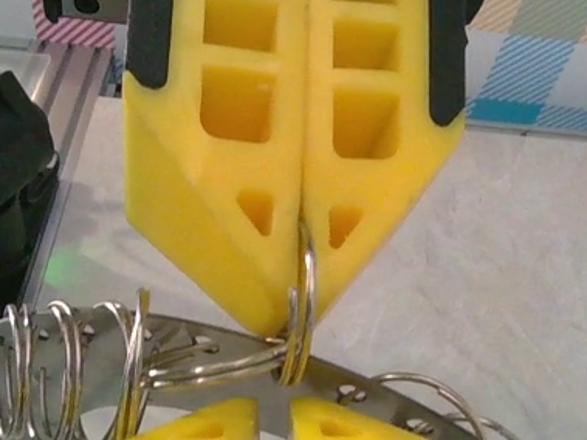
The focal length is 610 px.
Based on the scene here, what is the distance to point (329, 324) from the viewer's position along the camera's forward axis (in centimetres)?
45.7

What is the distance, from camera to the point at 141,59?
0.08 meters

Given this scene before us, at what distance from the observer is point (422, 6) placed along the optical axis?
0.09m

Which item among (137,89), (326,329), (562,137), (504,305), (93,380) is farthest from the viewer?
(562,137)

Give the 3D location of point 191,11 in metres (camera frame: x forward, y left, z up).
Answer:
(0.083, 0.014, 0.029)

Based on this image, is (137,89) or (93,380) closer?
(137,89)

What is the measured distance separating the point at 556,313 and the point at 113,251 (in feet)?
1.18

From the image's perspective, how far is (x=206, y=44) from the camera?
8.9 centimetres

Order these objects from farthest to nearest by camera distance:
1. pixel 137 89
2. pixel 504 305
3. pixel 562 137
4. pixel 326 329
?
1. pixel 562 137
2. pixel 504 305
3. pixel 326 329
4. pixel 137 89

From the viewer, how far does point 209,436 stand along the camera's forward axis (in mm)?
78

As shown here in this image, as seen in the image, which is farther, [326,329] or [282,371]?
[326,329]

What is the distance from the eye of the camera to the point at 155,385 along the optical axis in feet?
0.31

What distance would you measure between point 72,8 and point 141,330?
0.272ft

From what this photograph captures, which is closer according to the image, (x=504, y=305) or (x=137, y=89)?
(x=137, y=89)

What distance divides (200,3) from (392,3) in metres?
0.03

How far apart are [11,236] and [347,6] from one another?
1.215ft

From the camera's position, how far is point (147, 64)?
0.08m

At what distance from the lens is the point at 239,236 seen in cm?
8.1

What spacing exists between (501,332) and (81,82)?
0.46 meters

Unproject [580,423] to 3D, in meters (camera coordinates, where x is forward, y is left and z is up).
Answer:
(0.434, -0.199, -0.141)

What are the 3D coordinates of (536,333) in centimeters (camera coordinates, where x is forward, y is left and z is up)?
(48.4, -18.9, -8.8)

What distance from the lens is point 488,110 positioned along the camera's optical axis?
767mm

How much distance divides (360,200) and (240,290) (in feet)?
0.07
